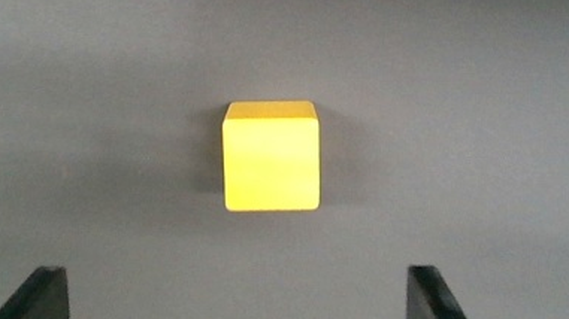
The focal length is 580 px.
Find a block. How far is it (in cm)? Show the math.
Pixel: (274, 157)
Edges: (223, 155), (320, 155)
Size in the image = 320 - 223 = 97 px
True size ≈ 5.0 cm
Depth = focal length · true size / size in the image = 580 · 5.0 / 97 = 29.9 cm
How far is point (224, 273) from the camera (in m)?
0.364
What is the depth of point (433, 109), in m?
0.348
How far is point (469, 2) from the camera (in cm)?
33.9
